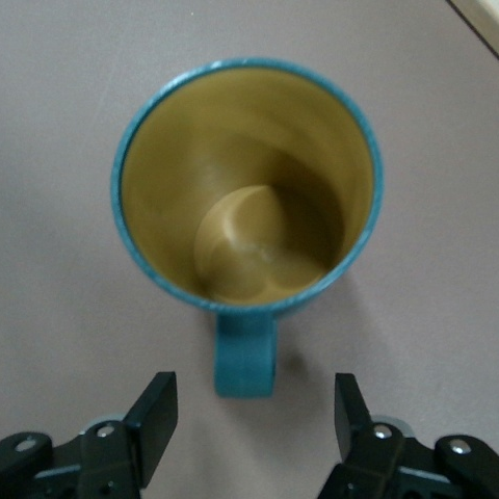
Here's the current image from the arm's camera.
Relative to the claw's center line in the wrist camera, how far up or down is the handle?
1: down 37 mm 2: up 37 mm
2
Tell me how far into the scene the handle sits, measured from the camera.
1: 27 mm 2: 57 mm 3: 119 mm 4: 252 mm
3
